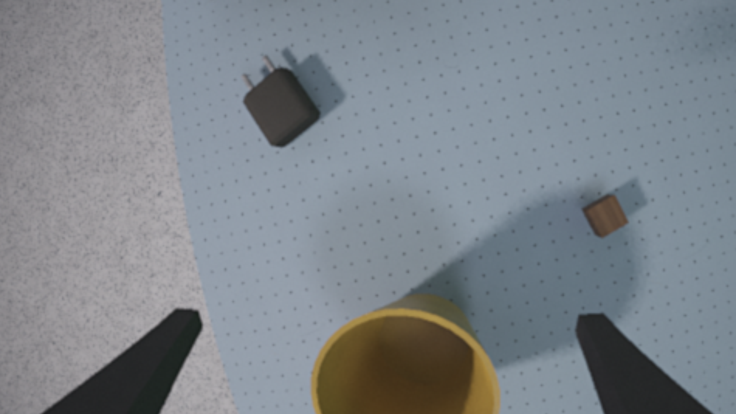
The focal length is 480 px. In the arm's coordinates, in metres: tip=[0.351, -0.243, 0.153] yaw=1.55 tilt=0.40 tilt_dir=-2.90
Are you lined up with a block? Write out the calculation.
Block: pixel (605, 216)
Spot straight below the gripper: (441, 239)
Error right in the image ≈ 0.098 m
Error up in the image ≈ 0.015 m
Image right, in the arm's axes = (cos(yaw), sin(yaw)) = (cos(1.55), sin(1.55)) = (0.021, 1.000)
Image up, in the arm's axes = (-sin(yaw), cos(yaw)) = (-1.000, 0.021)
Move = error right × image right + error up × image up = 0.098 × (0.021, 1.000) + 0.015 × (-1.000, 0.021) = (-0.013, 0.098) m
New position = tip + move = (0.351, -0.243) + (-0.013, 0.098) = (0.338, -0.145) m
Length of the move = √((-0.013)² + 0.098²) = 0.099 m
Lined up (within 0.02 m)? 0.099 ≥ 0.02, so no
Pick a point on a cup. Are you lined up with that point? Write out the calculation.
Cup: pixel (406, 388)
Spot straight below the gripper: (441, 239)
Error right in the image ≈ -0.021 m
Error up in the image ≈ -0.095 m
Image right, in the arm's axes = (cos(yaw), sin(yaw)) = (cos(1.55), sin(1.55)) = (0.021, 1.000)
Image up, in the arm's axes = (-sin(yaw), cos(yaw)) = (-1.000, 0.021)
Move = error right × image right + error up × image up = -0.021 × (0.021, 1.000) + (-0.095) × (-1.000, 0.021) = (0.095, -0.023) m
New position = tip + move = (0.351, -0.243) + (0.095, -0.023) = (0.446, -0.266) m
Length of the move = √(0.095² + (-0.023)²) = 0.098 m
Lined up (within 0.02 m)? 0.098 ≥ 0.02, so no
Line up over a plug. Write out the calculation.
Plug: pixel (279, 106)
Spot straight below the gripper: (441, 239)
Error right in the image ≈ -0.099 m
Error up in the image ≈ 0.083 m
Image right, in the arm's axes = (cos(yaw), sin(yaw)) = (cos(1.55), sin(1.55)) = (0.021, 1.000)
Image up, in the arm's axes = (-sin(yaw), cos(yaw)) = (-1.000, 0.021)
Move = error right × image right + error up × image up = -0.099 × (0.021, 1.000) + 0.083 × (-1.000, 0.021) = (-0.085, -0.097) m
New position = tip + move = (0.351, -0.243) + (-0.085, -0.097) = (0.266, -0.340) m
Length of the move = √((-0.085)² + (-0.097)²) = 0.129 m
Lined up already (within 0.02 m)? 0.129 ≥ 0.02, so no
